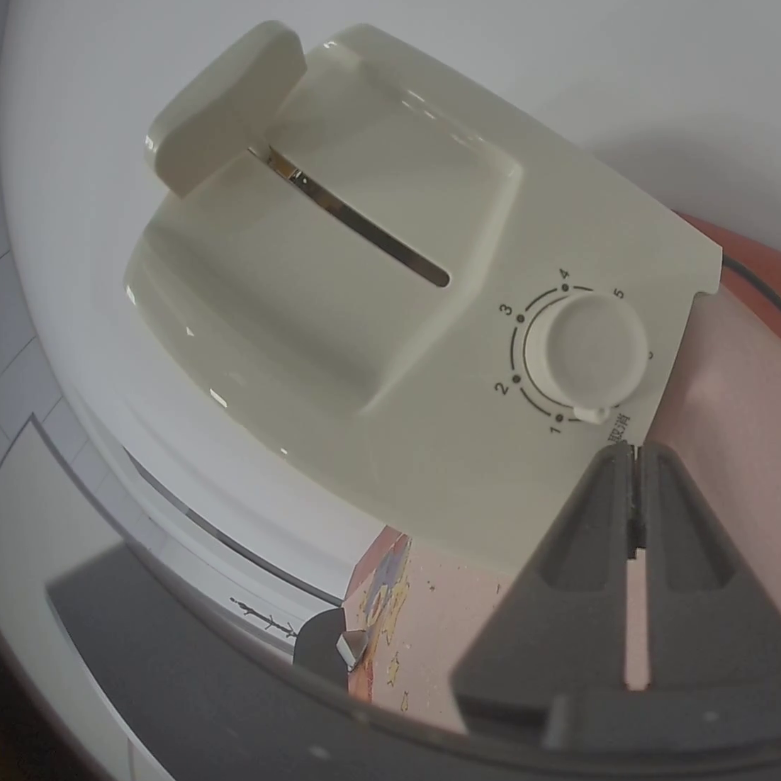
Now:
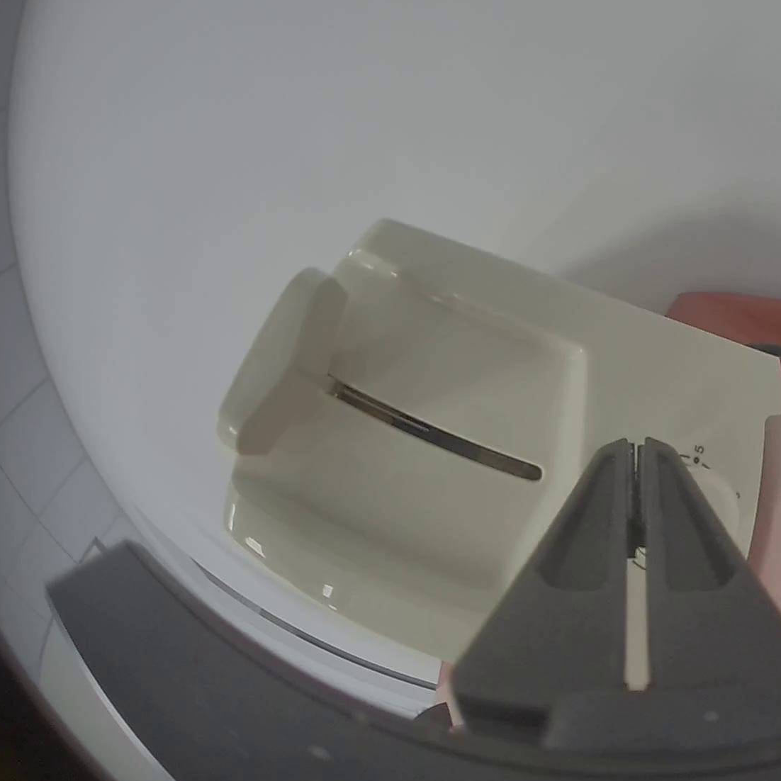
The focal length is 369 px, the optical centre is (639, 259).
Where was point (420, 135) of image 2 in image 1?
[422, 4]
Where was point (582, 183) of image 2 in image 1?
[570, 77]
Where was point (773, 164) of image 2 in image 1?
[760, 98]
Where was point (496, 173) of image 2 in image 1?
[488, 52]
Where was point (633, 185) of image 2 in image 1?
[619, 88]
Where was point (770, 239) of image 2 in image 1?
[744, 172]
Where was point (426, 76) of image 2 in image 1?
out of view
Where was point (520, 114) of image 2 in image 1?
out of view
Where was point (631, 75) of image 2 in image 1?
out of view
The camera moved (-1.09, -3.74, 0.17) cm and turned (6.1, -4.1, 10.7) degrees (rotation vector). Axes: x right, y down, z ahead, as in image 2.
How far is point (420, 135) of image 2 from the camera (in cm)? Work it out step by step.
Match in image 1: (422, 4)
Lens distortion: too large to triangulate
Depth ≈ 22.2 cm
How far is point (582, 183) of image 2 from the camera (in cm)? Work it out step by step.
Match in image 1: (570, 77)
Lens distortion: too large to triangulate
Depth ≈ 24.5 cm
